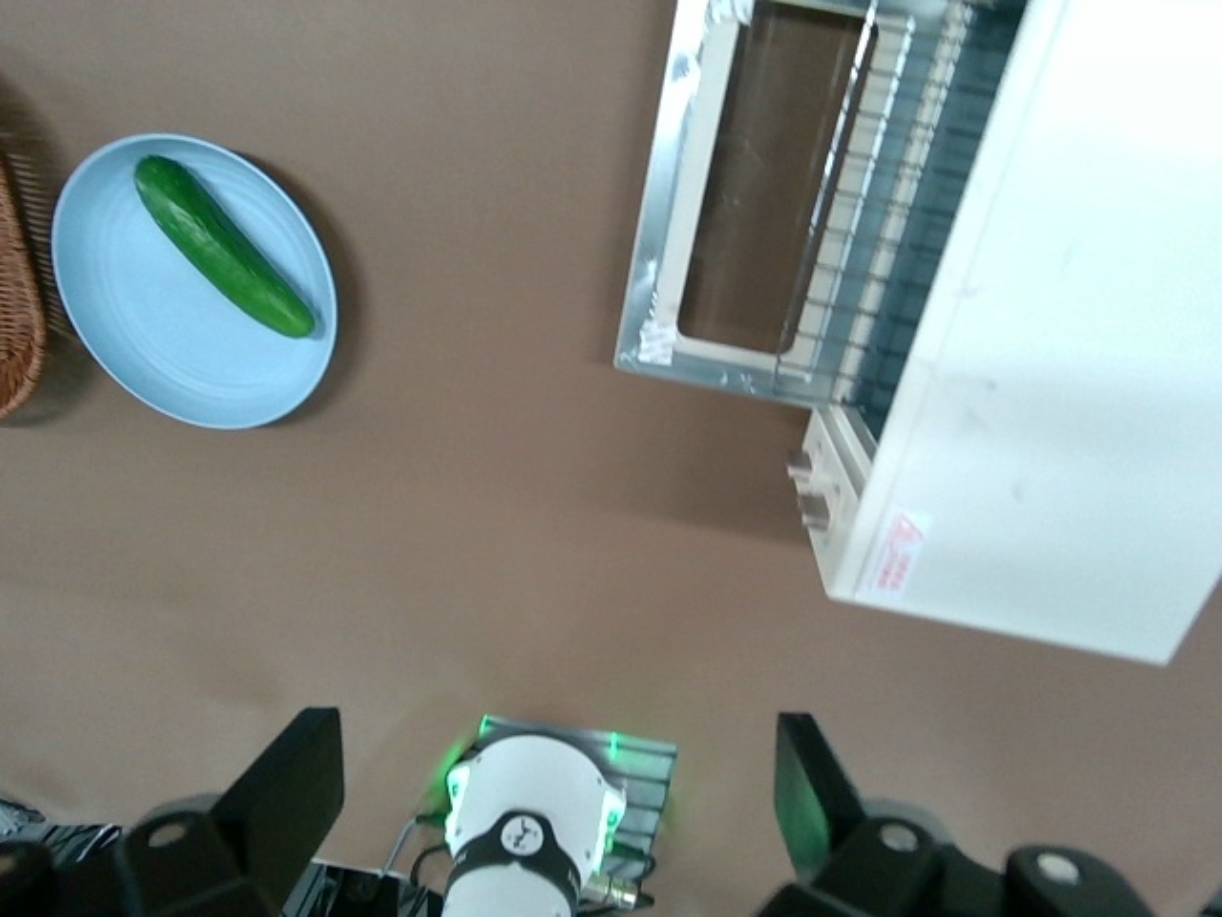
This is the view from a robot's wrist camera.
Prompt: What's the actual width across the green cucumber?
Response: 1.7in

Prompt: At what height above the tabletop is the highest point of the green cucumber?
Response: 1.7in

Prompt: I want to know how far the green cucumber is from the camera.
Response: 20.7in

